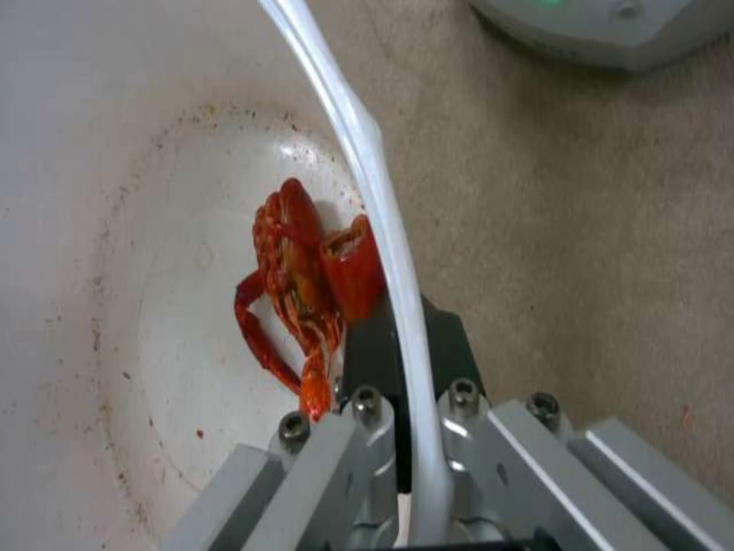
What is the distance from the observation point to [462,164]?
2.383ft

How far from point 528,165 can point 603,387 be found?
1.007ft

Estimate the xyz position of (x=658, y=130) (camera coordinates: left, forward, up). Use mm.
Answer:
(-453, 575, 173)

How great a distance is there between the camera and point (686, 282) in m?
0.559

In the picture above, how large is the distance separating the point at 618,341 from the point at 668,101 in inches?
11.29

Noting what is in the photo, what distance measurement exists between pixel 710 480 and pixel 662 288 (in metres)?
0.216

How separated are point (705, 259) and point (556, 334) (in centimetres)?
21.8

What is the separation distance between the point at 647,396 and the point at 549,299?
17.6 centimetres

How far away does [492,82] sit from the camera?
0.698 m

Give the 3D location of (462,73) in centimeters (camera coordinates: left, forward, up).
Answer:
(-18.8, 72.6, 29.9)

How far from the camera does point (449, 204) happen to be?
29.04 inches

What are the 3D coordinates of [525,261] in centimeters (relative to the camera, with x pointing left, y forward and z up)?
(-28.5, 67.0, 2.3)

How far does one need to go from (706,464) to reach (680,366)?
0.357ft

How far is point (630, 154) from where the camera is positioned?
595mm

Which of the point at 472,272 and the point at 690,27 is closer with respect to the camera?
the point at 690,27

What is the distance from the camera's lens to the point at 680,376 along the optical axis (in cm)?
55.7

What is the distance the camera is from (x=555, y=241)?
64.8 cm

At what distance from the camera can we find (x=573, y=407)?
0.631 meters

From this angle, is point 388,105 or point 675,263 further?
point 388,105

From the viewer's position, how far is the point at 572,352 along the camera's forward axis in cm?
63.0
